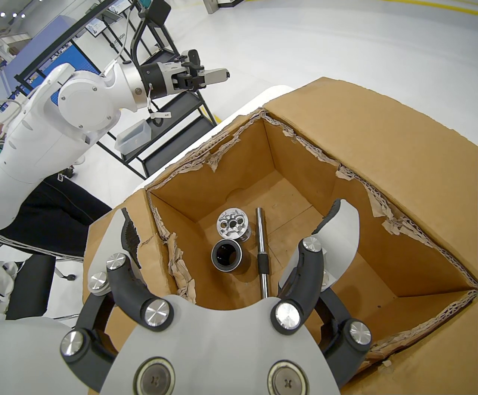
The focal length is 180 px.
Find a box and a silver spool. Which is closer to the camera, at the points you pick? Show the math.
Box: at (329, 140), depth ≈ 20.2 cm
Silver spool: at (233, 225), depth ≈ 30.2 cm
Depths: 20.2 < 30.2
Answer: box
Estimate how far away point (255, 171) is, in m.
0.36
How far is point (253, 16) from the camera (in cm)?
268.8
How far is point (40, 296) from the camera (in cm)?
78.6
